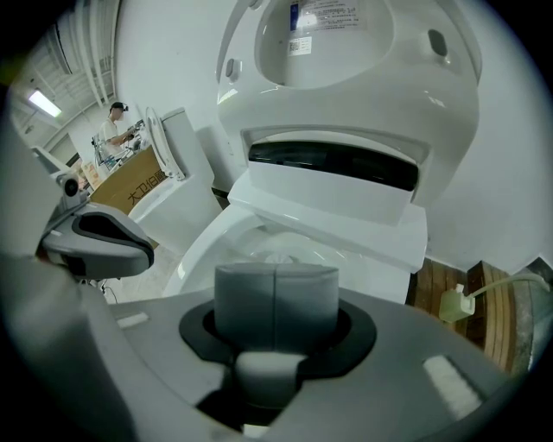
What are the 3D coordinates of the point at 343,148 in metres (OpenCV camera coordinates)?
(0.093, -0.102, 0.164)

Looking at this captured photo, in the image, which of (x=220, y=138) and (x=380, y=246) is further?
(x=220, y=138)

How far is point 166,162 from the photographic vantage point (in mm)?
561

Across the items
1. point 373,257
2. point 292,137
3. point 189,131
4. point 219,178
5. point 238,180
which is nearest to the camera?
point 373,257

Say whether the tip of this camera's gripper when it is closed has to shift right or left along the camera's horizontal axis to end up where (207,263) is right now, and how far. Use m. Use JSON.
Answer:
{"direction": "left", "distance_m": 0.143}

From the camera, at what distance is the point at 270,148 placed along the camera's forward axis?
227 millimetres

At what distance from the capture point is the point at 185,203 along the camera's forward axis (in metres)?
0.61

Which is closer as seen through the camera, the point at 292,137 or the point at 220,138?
the point at 292,137

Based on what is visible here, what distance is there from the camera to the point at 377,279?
0.511 feet

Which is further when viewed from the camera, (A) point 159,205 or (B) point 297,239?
(A) point 159,205

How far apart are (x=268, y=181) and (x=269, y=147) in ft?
0.22

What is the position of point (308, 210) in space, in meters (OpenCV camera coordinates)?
(0.051, -0.014, 0.217)

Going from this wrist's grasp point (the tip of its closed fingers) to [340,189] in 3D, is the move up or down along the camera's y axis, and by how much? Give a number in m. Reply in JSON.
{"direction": "up", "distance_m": 0.095}

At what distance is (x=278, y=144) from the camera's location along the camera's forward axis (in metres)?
0.22

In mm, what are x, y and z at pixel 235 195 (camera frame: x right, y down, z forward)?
(-105, -55, 303)

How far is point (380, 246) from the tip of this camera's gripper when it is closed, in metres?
0.16

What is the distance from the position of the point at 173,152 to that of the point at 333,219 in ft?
2.33

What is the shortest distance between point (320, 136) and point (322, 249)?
24.8cm

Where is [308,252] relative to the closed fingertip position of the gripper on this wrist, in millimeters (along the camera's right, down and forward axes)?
(83, 36, 223)

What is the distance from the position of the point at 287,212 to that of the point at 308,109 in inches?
6.46

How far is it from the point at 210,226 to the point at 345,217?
11.09 inches

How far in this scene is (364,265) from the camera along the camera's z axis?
17.9 centimetres

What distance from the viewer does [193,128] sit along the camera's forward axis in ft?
2.06

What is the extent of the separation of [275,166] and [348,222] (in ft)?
0.51

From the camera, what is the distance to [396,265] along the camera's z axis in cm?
15.1

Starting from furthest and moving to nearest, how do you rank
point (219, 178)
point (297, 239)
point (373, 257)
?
point (219, 178) → point (297, 239) → point (373, 257)

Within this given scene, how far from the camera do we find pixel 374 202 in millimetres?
158
